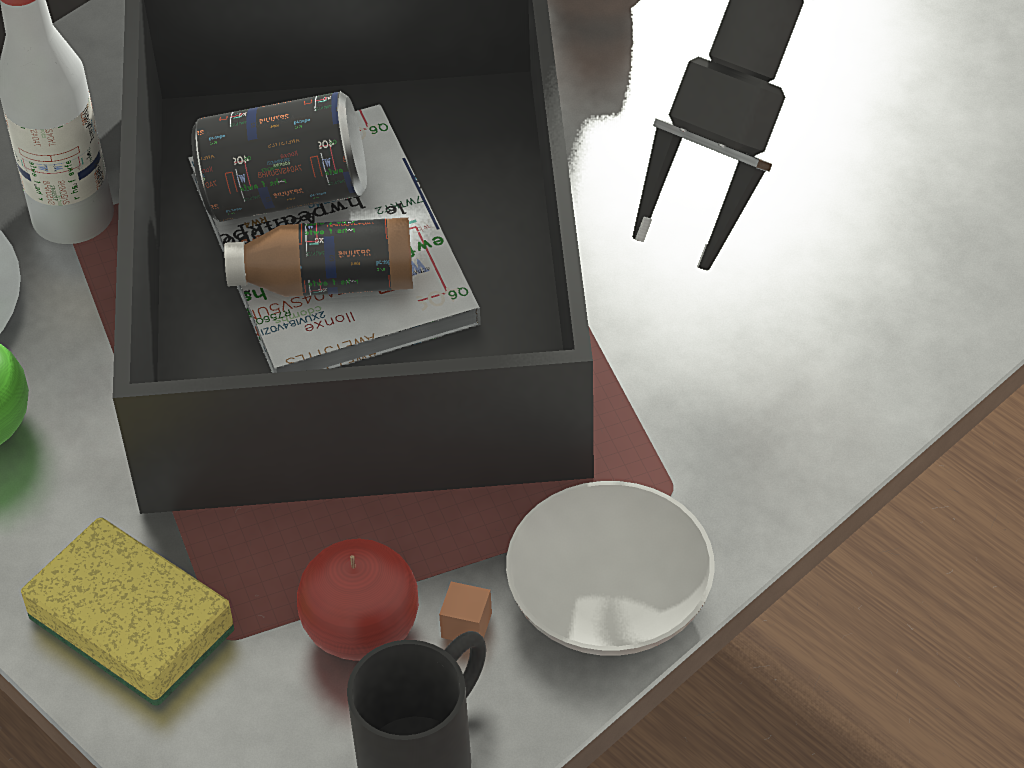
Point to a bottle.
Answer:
(325, 258)

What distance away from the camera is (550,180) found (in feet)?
5.731

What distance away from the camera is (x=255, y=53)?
6.217 ft

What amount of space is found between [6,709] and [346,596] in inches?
34.83

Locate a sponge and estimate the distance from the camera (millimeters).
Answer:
[128,610], 1588 millimeters

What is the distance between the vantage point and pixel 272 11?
6.117 feet

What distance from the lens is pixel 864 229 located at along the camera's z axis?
71.66 inches

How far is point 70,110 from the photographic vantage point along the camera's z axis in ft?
5.719

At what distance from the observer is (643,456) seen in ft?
5.557

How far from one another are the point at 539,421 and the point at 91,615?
0.308 m

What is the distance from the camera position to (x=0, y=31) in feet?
6.861

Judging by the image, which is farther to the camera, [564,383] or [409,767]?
[564,383]

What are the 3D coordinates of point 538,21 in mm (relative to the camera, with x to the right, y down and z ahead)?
(19, -255, 1793)

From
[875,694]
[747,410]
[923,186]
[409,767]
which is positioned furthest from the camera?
[875,694]

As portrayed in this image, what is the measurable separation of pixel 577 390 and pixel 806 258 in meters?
0.271

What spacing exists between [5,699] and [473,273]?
790 mm

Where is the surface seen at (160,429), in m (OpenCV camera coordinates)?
(-0.222, 0.029, 1.611)

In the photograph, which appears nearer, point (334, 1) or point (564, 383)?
point (564, 383)

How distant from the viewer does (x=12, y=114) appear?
174.3cm
